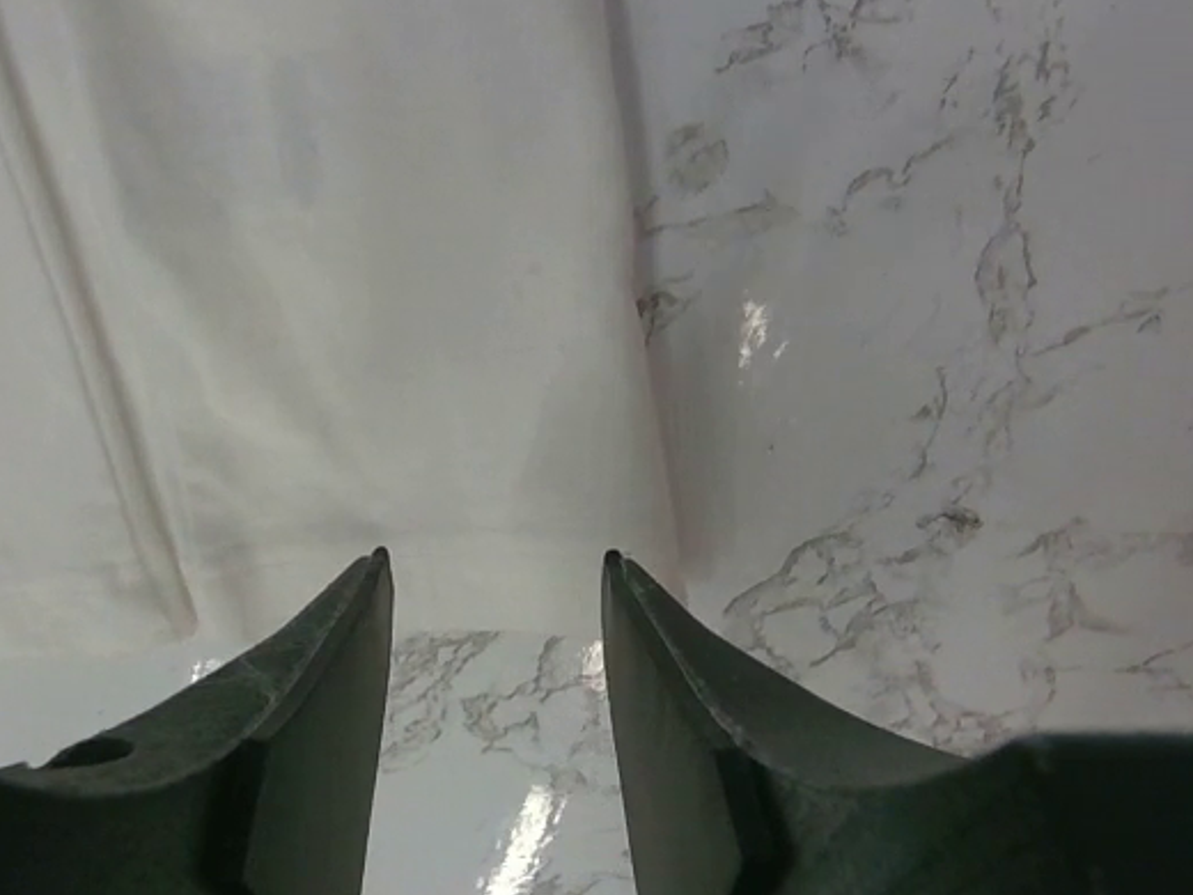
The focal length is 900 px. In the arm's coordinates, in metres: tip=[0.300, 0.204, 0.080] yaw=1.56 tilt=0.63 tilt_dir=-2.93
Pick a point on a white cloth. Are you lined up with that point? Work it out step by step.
White cloth: at (205, 226)
Where the gripper would land if lowered straight down: (539, 479)
Offset right in the image ~ -0.075 m
Offset up in the image ~ 0.058 m
Image right, in the arm's axes = (cos(yaw), sin(yaw)) = (cos(1.56), sin(1.56)) = (0.011, 1.000)
Image up, in the arm's axes = (-sin(yaw), cos(yaw)) = (-1.000, 0.011)
Move = offset right * image right + offset up * image up = -0.075 * (0.011, 1.000) + 0.058 * (-1.000, 0.011) = (-0.059, -0.074) m
Target = tip + move = (0.300, 0.204) + (-0.059, -0.074) = (0.241, 0.130) m
Length of the move = sqrt((-0.059)**2 + (-0.074)**2) = 0.095 m
Lined up (within 0.02 m)? 0.095 >= 0.02, so no
